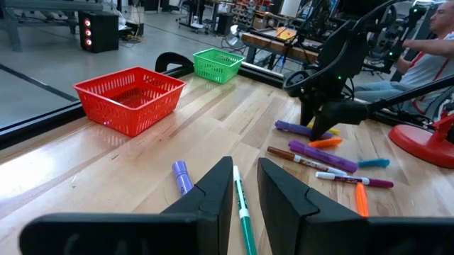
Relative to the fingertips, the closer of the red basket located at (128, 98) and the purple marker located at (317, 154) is the purple marker.
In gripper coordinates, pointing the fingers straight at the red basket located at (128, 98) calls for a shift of 205 millimeters left and 38 millimeters down.
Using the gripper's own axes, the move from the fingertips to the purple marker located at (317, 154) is 149 millimeters right, 129 millimeters down and 279 millimeters forward.
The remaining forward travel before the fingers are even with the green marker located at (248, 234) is 89 millimeters.
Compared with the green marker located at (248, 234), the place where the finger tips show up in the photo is higher.
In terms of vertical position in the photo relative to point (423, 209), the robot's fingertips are further up.
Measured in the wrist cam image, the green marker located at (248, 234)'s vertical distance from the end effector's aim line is 128 millimeters down.
